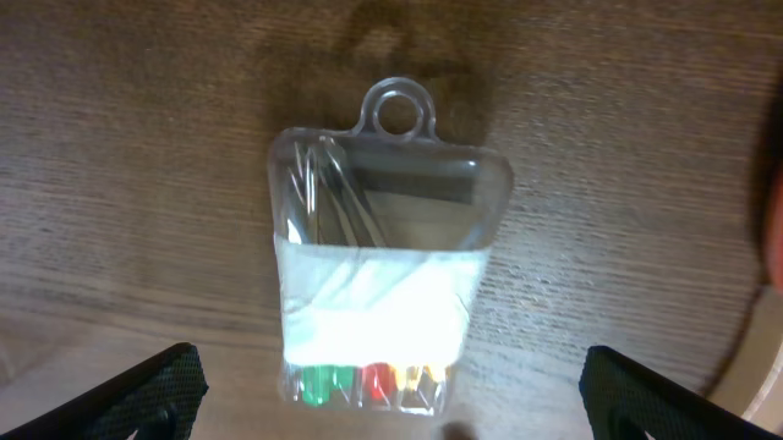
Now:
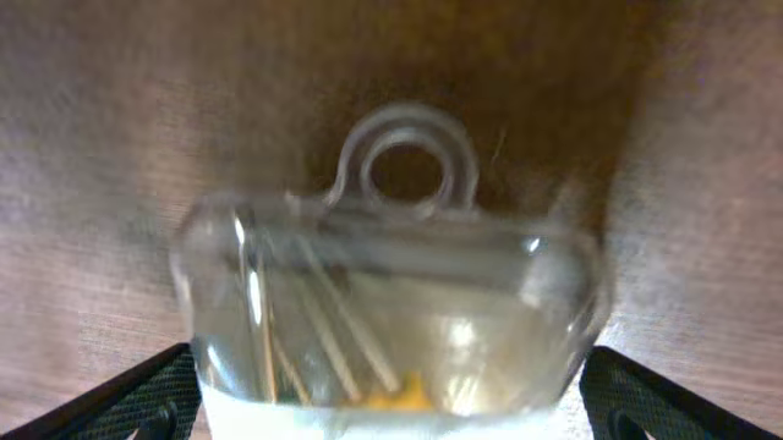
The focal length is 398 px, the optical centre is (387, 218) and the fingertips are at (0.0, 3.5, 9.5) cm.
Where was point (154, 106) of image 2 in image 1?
[240, 84]
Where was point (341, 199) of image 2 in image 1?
[361, 132]
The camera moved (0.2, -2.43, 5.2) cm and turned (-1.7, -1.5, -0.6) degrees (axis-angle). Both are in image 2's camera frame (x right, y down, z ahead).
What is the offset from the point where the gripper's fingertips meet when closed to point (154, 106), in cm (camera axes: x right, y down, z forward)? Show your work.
Same point in image 1: (240, 84)
Lens distortion: small
Without the rotation = (240, 84) rotated by (1.7, 1.5, 0.6) degrees = (252, 71)
Shift in x = 252 - 154 = 98 px
Pixels from centre = 252 - 387 = -135 px
Depth = (focal length * move right - pixels from centre * move ahead) / shift = (398 * 0.2 - (-135) * 5.2) / 98 = (79.6 - (-702)) / 98 = 781.6 / 98 = 8.0 cm
Right of the camera = (x - centre x) * depth / focal length = (154 - 387) * 8.0 / 398 = -4.7 cm
Down from the camera = (y - centre y) * depth / focal length = (106 - 218) * 8.0 / 398 = -2.3 cm
From the fingertips = (right, down, depth) - fingertips = (-4.7, -2.3, 8.0) - (0.0, 3.5, 9.5) = (-4.7, -5.8, -1.5) cm
Between the fingers? no
